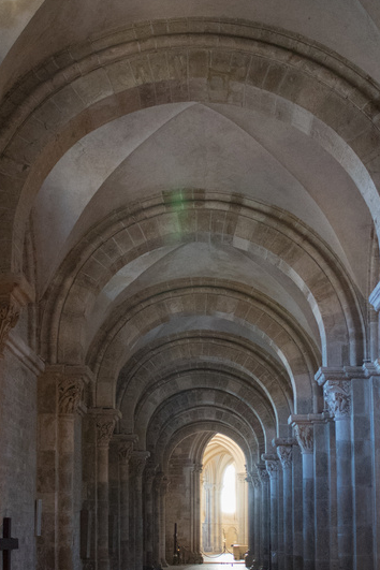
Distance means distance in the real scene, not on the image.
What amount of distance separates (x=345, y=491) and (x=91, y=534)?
649 centimetres

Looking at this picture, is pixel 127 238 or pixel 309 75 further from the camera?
pixel 127 238

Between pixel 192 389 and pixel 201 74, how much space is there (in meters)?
22.7

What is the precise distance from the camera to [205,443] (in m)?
49.0

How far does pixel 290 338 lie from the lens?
72.6 feet

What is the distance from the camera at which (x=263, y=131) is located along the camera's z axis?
1394 cm

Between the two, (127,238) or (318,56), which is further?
(127,238)

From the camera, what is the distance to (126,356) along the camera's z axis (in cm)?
2280

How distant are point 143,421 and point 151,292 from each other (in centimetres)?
1027

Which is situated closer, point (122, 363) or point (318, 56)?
point (318, 56)

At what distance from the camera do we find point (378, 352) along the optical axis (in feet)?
46.6

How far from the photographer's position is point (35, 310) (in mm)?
15278

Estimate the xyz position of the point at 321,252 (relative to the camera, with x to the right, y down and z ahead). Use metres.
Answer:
(2.22, -0.54, 16.03)

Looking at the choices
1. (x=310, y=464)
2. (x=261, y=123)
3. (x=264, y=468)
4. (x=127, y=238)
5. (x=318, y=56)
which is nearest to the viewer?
(x=318, y=56)

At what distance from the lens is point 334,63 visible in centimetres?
1084

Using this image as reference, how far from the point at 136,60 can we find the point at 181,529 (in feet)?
119

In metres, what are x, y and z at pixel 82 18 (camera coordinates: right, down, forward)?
(-1.18, -2.91, 10.63)

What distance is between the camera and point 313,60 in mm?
10924

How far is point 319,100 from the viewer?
1113 centimetres

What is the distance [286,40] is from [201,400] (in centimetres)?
2656

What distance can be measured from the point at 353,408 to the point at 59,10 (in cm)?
755

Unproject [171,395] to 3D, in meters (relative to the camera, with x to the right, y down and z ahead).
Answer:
(-0.67, 3.98, 33.85)

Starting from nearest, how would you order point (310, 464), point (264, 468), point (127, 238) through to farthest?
point (127, 238) < point (310, 464) < point (264, 468)
